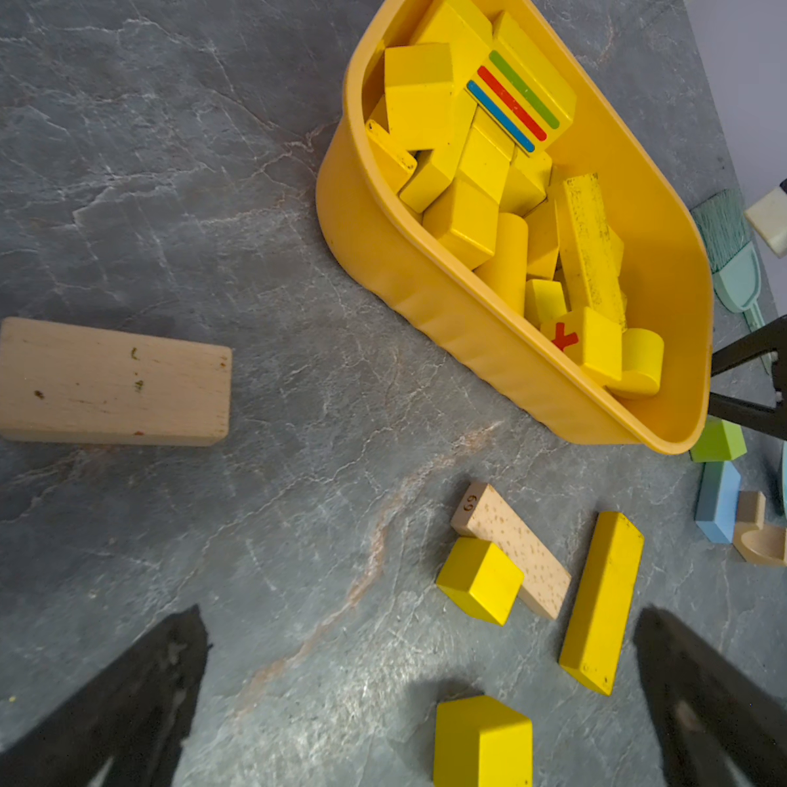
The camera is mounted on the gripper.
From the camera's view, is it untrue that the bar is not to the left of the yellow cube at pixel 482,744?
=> no
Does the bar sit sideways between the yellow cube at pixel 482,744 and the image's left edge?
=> no
